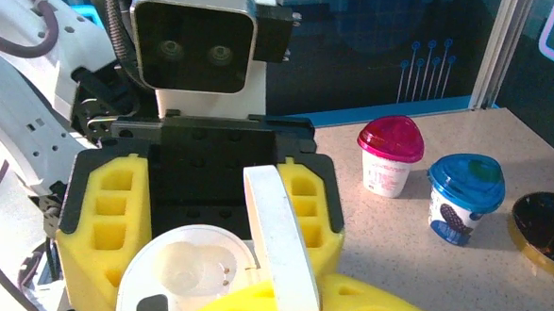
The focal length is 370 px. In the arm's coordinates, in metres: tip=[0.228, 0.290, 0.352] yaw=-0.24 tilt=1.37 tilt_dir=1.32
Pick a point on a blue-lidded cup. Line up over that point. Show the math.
Blue-lidded cup: at (468, 184)
Spot straight below the gripper: (308, 294)
Offset right in the image ~ 0.216 m
Offset up in the image ~ 0.304 m
Image right, in the arm's axes = (cos(yaw), sin(yaw)) = (cos(-0.24), sin(-0.24)) = (0.971, -0.238)
Image up, in the arm's axes = (-sin(yaw), cos(yaw)) = (0.238, 0.971)
Move = offset right * image right + offset up * image up = 0.216 * (0.971, -0.238) + 0.304 * (0.238, 0.971) = (0.282, 0.244) m
Goal = tip + move = (0.228, 0.290) + (0.282, 0.244) = (0.510, 0.534) m
Distance to move = sqrt(0.282**2 + 0.244**2) = 0.373 m
Already lined up (within 0.02 m)? 0.373 >= 0.02, so no
